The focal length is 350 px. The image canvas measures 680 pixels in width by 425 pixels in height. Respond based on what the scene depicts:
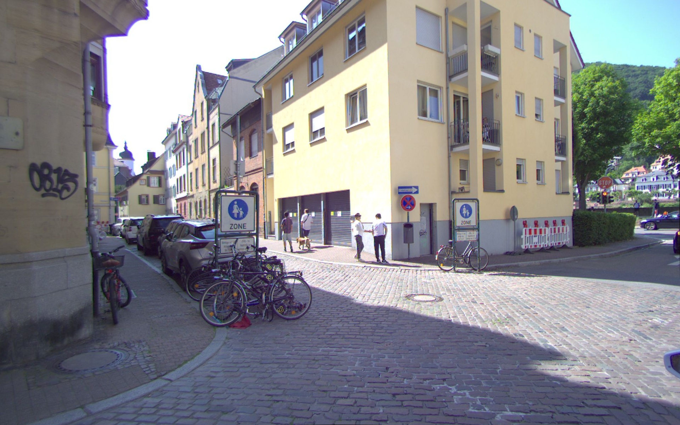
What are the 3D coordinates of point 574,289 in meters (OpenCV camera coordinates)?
(4.81, 1.48, 7.23)

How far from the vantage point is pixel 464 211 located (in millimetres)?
10667

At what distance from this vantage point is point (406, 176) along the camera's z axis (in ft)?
42.6

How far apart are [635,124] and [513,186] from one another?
30.9 m

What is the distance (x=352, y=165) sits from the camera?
14.4m

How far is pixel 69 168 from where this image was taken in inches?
174

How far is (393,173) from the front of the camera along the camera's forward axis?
1271 cm

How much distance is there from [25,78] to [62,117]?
1.71ft

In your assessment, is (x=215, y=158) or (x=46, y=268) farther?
(x=215, y=158)

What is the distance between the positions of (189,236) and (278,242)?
34.4 feet

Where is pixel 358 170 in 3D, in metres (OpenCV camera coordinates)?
(0.64, -1.72, 13.97)

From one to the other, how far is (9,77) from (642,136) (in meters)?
45.0

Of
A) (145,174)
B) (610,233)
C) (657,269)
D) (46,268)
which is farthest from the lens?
(145,174)

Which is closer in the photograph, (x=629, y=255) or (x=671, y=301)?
(x=671, y=301)

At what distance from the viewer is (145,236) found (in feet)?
49.3

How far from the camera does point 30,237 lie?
12.7 ft

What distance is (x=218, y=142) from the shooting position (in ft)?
105

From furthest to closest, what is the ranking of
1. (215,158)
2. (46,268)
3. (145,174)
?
(145,174), (215,158), (46,268)

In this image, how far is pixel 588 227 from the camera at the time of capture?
56.7 feet

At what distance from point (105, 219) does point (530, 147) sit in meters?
42.1

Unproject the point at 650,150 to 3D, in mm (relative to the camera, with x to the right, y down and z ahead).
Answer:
(31604, -6342, 35840)

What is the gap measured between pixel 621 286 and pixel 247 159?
2213cm

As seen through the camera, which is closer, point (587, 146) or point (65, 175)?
point (65, 175)
